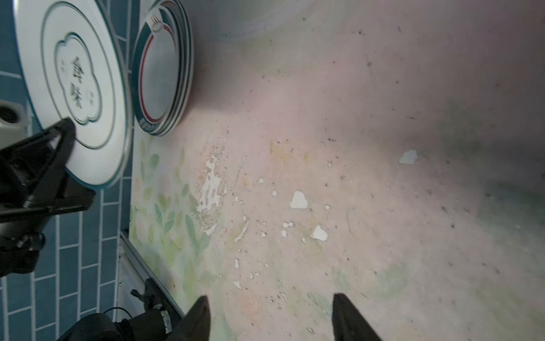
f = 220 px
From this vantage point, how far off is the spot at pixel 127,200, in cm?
From where the picture was taken, the spot at pixel 127,200 is about 58.6 centimeters away.
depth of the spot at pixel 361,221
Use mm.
In camera coordinates, the spot at pixel 361,221 has a depth of 183 millimeters.
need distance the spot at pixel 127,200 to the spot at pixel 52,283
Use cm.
The vector from the spot at pixel 127,200 to the spot at pixel 52,283 has a length of 23.1 centimeters.
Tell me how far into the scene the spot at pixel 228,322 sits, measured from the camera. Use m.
From the lens, the spot at pixel 228,322 is about 0.295 meters away.
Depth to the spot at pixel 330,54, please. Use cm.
In camera coordinates, the spot at pixel 330,54 has a depth of 20.2 centimeters.
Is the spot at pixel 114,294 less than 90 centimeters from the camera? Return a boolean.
true
